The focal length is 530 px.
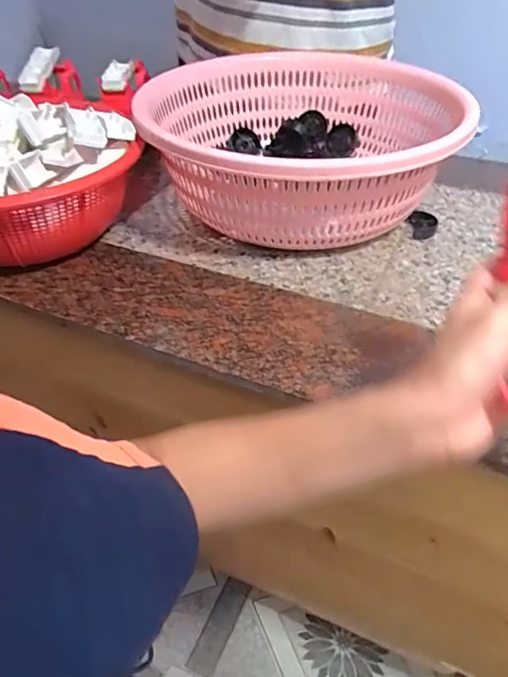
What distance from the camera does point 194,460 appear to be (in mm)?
345

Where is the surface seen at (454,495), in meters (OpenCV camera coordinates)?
(0.208, 0.163, 0.550)

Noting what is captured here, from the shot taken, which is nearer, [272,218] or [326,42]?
[272,218]

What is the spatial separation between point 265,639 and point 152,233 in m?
0.694

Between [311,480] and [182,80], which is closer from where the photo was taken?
[311,480]

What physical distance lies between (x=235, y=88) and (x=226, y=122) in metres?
0.052

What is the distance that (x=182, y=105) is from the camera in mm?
709

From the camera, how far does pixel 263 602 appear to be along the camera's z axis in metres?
0.930

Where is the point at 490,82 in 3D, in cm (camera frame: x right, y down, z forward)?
(64.5, -70.1, 144.2)

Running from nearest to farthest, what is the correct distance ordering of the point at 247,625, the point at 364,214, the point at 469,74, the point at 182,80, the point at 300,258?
the point at 364,214
the point at 300,258
the point at 182,80
the point at 247,625
the point at 469,74

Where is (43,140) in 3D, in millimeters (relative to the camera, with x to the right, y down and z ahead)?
(-207, -194, 519)

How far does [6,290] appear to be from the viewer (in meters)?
0.558

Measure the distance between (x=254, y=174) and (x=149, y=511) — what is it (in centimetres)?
34.3

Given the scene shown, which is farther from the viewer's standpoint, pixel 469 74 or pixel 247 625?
pixel 469 74

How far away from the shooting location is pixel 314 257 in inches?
23.82

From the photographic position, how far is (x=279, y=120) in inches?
31.80

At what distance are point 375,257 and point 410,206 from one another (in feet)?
0.223

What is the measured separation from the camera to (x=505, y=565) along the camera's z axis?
580 mm

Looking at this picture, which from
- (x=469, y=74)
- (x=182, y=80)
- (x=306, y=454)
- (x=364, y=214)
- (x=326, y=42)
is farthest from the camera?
(x=469, y=74)

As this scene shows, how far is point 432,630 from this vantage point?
0.717 m

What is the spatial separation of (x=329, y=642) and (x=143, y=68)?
38.77 inches

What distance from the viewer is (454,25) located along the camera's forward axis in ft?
4.173

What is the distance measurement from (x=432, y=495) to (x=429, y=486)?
0.010 metres
